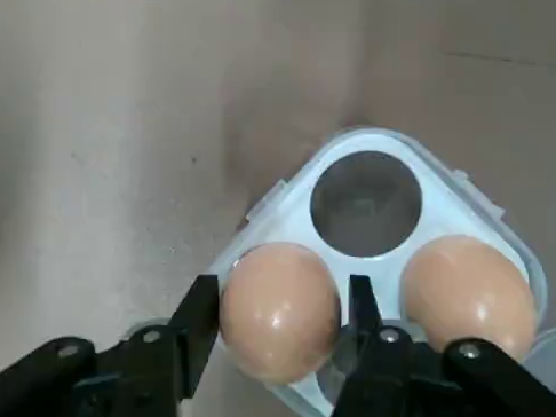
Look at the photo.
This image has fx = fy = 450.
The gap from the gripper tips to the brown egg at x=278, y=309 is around 1.1 in.
